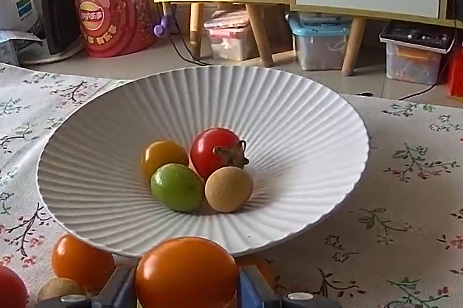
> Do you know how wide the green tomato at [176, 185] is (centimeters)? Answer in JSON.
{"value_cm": 3.3}
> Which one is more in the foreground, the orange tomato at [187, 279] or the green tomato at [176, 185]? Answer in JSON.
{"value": "orange tomato"}
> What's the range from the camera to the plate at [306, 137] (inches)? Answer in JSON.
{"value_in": 12.1}
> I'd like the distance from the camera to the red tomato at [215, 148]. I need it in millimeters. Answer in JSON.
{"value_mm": 285}
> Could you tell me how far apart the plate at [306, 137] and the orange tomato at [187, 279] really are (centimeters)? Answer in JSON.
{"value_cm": 19.6}
